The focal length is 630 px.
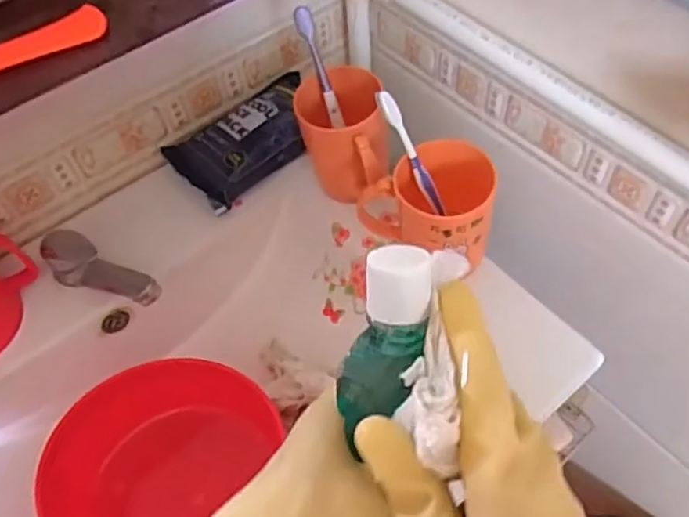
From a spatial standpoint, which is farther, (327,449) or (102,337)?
(102,337)

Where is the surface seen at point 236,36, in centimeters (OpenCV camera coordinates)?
(-11.3, -23.3, 66.3)

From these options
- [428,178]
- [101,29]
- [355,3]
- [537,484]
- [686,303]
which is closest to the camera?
[537,484]

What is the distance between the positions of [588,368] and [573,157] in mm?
207

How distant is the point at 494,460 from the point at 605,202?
1.436 ft

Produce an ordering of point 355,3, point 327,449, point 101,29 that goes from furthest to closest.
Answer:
point 355,3
point 101,29
point 327,449

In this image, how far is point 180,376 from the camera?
630mm

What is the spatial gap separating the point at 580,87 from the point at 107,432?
52.0 centimetres

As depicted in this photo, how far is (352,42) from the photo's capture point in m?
0.74

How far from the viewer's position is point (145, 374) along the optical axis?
604mm

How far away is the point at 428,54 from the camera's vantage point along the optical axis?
0.69 m

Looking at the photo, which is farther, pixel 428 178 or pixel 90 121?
pixel 90 121

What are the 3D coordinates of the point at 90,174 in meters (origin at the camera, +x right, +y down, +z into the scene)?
(-0.260, -0.086, 0.652)

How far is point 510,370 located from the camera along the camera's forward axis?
562 millimetres

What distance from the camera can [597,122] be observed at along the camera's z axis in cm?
51.0

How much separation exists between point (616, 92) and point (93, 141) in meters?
0.49

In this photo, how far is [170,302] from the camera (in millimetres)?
647

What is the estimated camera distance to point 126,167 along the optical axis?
677 mm

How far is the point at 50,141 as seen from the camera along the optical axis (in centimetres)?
60.0

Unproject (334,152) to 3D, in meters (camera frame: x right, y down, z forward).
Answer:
(-0.009, -0.098, 0.581)

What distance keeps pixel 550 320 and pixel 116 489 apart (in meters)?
0.43

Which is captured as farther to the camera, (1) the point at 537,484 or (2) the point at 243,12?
(2) the point at 243,12

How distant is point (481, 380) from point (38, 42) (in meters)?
0.40
